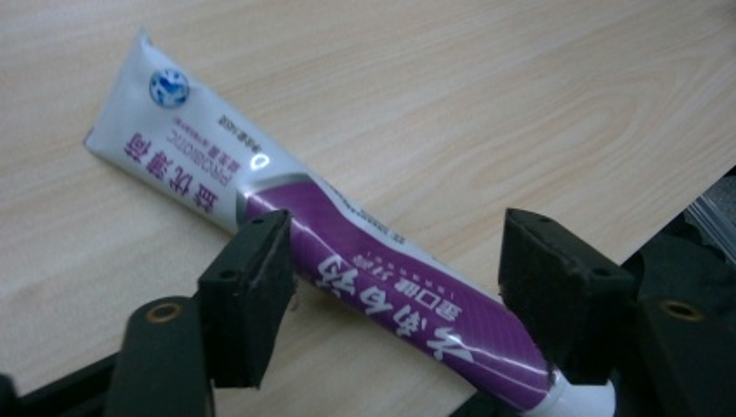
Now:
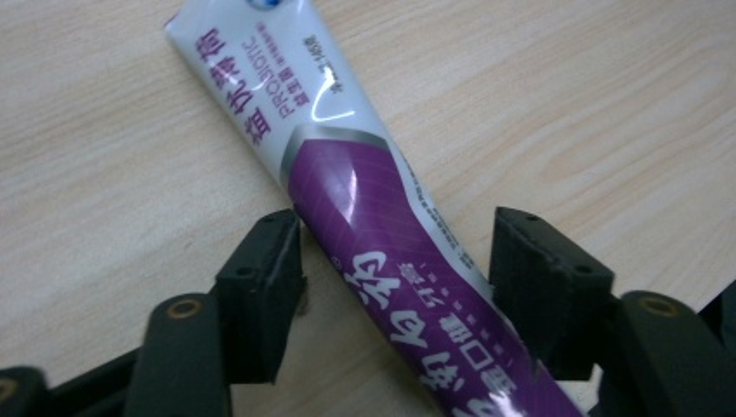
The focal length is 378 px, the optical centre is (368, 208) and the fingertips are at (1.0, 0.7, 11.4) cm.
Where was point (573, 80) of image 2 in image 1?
[494, 115]
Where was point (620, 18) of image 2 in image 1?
[530, 72]
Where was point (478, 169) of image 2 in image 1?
[414, 182]
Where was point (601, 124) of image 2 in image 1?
[517, 147]
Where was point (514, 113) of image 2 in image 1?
[441, 142]
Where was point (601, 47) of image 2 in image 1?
[516, 92]
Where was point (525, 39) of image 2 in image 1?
[439, 90]
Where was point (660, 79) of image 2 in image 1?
[561, 116]
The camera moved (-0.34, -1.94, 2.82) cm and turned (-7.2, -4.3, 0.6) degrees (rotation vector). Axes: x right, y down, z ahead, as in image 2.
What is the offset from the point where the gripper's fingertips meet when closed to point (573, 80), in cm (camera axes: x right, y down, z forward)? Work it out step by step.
In image 1: (494, 115)
Lens distortion: small
Corrected for the turn = (494, 115) rotated by (7.2, 4.3, -0.6) degrees = (531, 58)
Shift in x = 531 - 573 = -42 px
Pixels from centre = 531 - 368 = 163 px
Depth = (focal length · move right - pixels from centre · move ahead) / shift = (378 · (-0.34) - 163 · 2.82) / (-42) = (-128.52 - 459.66) / (-42) = -588.18 / (-42) = 14.0 cm
Right of the camera = (x - centre x) · depth / focal length = (573 - 368) · 14.0 / 378 = 7.6 cm
Down from the camera = (y - centre y) · depth / focal length = (80 - 208) · 14.0 / 378 = -4.7 cm
Offset = (right, down, depth) - fingertips = (7.6, -4.7, 14.0) - (1.0, 0.7, 11.4) = (6.6, -5.4, 2.6) cm
If I closed now, would that point be between the fingertips? no
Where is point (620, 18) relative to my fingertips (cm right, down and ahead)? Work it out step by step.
In image 1: (530, 72)
Lens distortion: small
Corrected for the turn = (530, 72) rotated by (7.2, 4.3, -0.6) degrees = (574, 7)
Shift in x = 574 - 620 = -46 px
Pixels from centre = 574 - 368 = 206 px
Depth = (focal length · move right - pixels from centre · move ahead) / shift = (378 · (-0.34) - 206 · 2.82) / (-46) = (-128.52 - 580.92) / (-46) = -709.44 / (-46) = 15.4 cm
Right of the camera ≈ 10.4 cm
Down from the camera ≈ -7.9 cm
Offset = (right, down, depth) - fingertips = (10.4, -7.9, 15.4) - (1.0, 0.7, 11.4) = (9.4, -8.6, 4.0) cm
If I closed now, would that point be between the fingertips? no
